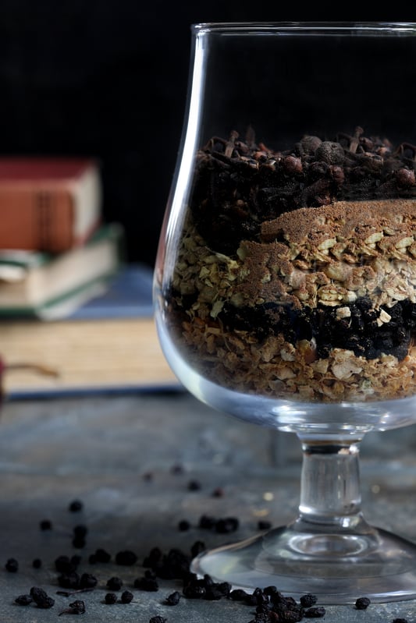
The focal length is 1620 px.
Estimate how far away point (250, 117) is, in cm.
40.2
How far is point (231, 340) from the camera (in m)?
0.40
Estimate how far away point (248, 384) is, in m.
0.40
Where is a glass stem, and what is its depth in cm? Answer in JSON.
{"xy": [330, 483], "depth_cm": 42.2}
